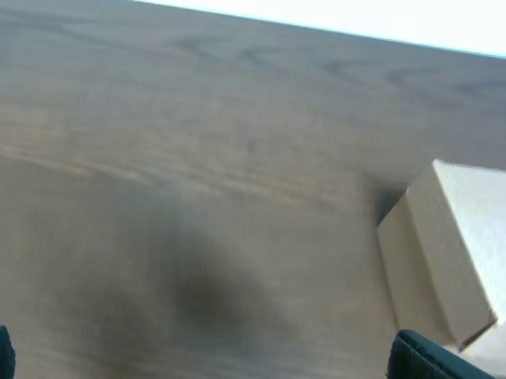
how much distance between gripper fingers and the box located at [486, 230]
269 millimetres
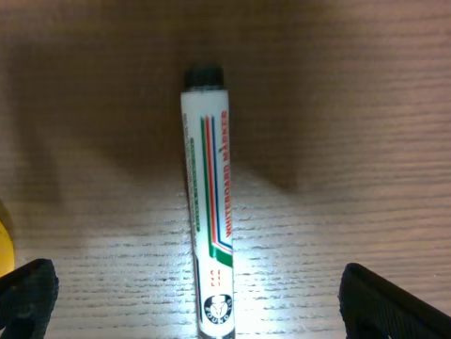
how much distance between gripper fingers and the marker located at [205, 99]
56 millimetres
